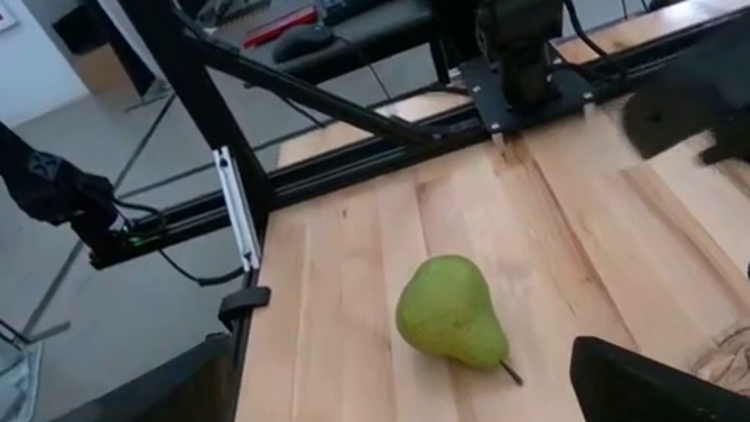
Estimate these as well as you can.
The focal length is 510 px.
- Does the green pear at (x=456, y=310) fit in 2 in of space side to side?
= no
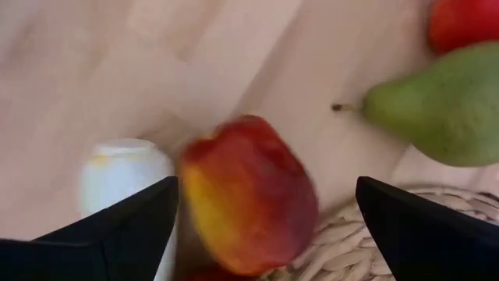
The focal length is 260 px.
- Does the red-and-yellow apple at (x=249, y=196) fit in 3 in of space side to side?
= yes
